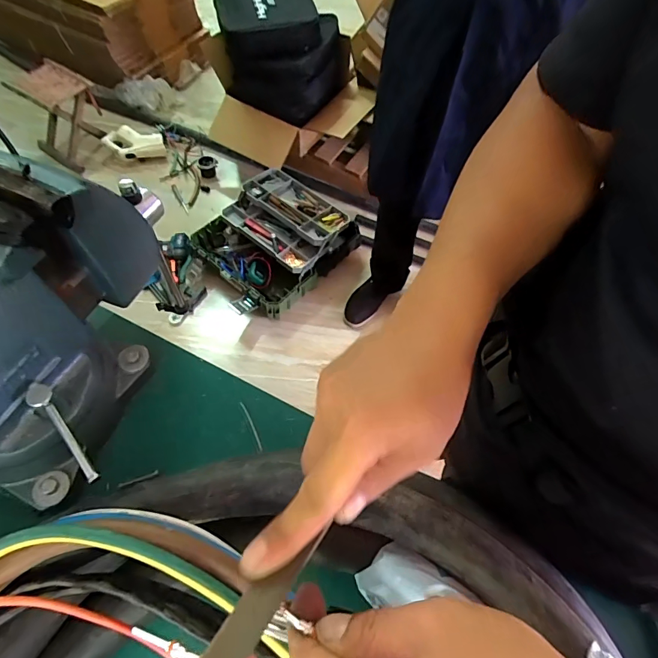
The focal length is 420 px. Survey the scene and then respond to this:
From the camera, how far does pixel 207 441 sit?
41.2cm

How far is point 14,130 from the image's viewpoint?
6.755 feet

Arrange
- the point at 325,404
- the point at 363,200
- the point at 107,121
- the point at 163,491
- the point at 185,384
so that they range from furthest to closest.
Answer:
the point at 107,121 → the point at 363,200 → the point at 185,384 → the point at 163,491 → the point at 325,404

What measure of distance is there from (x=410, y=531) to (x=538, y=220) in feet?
0.773

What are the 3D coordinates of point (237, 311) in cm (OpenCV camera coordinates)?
(-30.7, -5.9, 141.1)

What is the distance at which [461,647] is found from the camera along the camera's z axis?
147 mm

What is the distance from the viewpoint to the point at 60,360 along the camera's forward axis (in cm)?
36.8

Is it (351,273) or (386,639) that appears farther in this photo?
(351,273)

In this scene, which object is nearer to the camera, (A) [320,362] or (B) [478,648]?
(B) [478,648]

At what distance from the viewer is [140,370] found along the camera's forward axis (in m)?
0.421

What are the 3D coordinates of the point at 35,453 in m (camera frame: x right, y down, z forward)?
(-0.246, 0.104, 0.350)

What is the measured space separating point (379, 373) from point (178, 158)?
207.9 centimetres

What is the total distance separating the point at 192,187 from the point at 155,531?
188.3 centimetres

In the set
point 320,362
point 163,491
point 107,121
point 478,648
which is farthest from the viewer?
point 107,121

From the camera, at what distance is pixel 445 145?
747mm

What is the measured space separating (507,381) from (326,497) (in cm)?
19.4

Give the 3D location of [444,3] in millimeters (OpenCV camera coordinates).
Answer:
(173, -485, 624)

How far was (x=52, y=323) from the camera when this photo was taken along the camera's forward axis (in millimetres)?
351

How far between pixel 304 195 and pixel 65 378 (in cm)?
128.7

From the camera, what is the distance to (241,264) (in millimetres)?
1508

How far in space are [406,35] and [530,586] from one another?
0.806m

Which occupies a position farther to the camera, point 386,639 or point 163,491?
point 163,491

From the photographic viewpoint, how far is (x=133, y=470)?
0.387m
